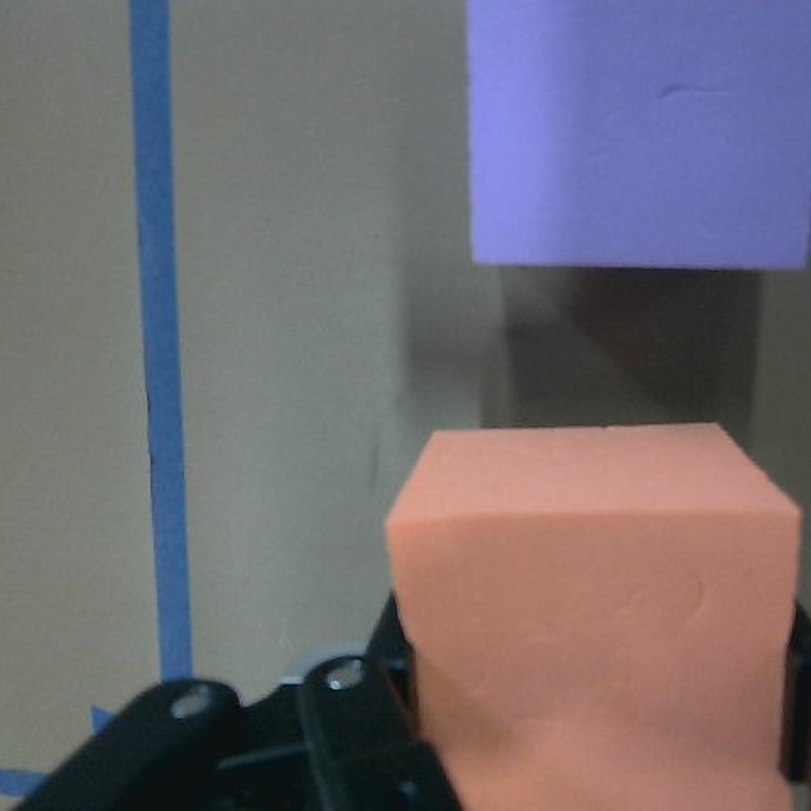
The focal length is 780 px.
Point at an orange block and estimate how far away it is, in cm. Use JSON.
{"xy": [595, 578], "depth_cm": 11.9}
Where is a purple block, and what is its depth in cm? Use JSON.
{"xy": [644, 130], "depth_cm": 13.4}
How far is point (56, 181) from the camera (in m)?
0.203
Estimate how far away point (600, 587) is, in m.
0.119
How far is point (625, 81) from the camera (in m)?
0.133
